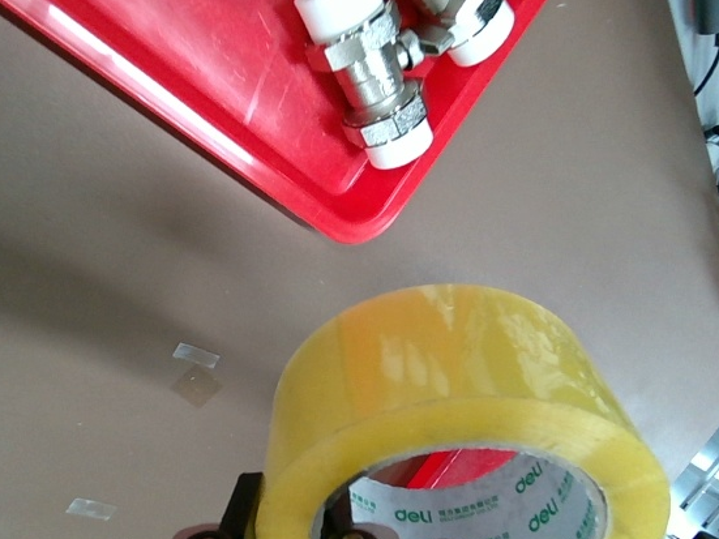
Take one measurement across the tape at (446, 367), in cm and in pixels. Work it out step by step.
True size ≈ 9.2 cm
Opposite edges: (268, 446), (648, 450)
Apparent size = √((648 - 268)² + (450 - 446)²) = 380 px
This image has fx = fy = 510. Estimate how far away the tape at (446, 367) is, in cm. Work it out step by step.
Distance from the camera = focal length · true size / apparent size = 510 · 9.2 / 380 = 12.3 cm
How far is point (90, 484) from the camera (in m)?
0.35
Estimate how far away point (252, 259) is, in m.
0.34
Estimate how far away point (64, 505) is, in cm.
34.6
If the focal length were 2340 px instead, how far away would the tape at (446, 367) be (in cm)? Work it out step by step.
Distance from the camera = focal length · true size / apparent size = 2340 · 9.2 / 380 = 56.7 cm
